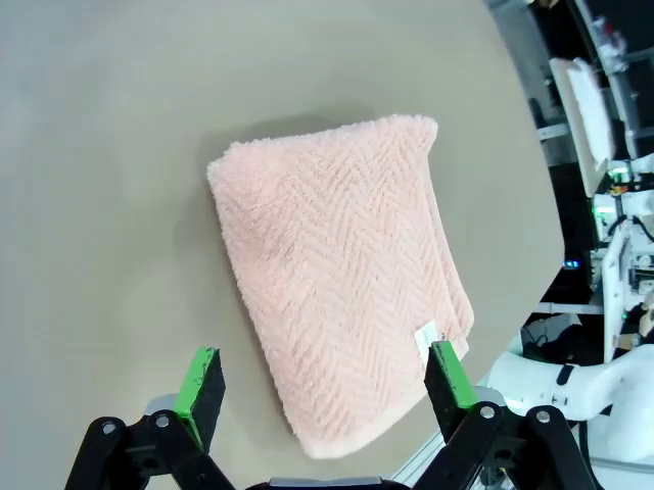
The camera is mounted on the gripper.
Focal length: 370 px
Does the camera see the spot at pixel x=593, y=82 at a greater distance than the towel near x=342, y=275? (Y/N) Y
Where along the depth axis is the spot at pixel x=113, y=356, counting from the camera, in m? Round it. 0.22
What's the range from the camera to the spot at pixel x=226, y=457, in m? Round it. 0.26
Is the spot at pixel x=576, y=91 further back in the scene than the spot at pixel x=233, y=14? (Y/N) Y
For this image, determine the depth of the spot at pixel x=373, y=151. [m] Round it. 0.27
depth from camera for the spot at pixel x=347, y=425
[m] Round it. 0.27
